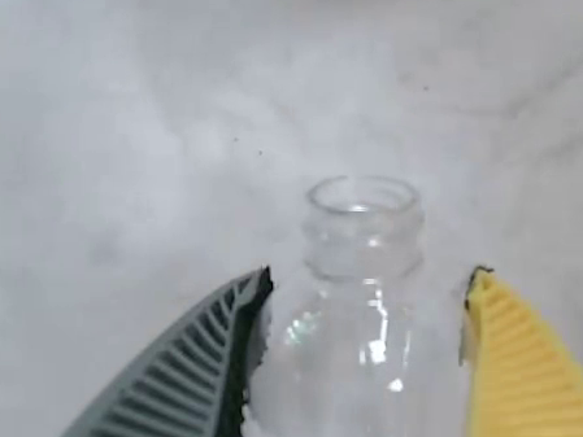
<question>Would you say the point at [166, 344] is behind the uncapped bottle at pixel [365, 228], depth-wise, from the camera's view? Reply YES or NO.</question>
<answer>NO</answer>
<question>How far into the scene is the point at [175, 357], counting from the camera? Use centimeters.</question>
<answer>10.4 centimeters</answer>
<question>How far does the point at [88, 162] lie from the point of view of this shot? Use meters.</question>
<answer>0.171 meters</answer>
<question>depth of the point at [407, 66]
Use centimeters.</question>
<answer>14.9 centimeters</answer>
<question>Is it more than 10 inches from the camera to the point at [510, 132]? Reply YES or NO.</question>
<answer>NO</answer>
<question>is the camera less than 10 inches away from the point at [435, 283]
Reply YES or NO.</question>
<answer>YES</answer>
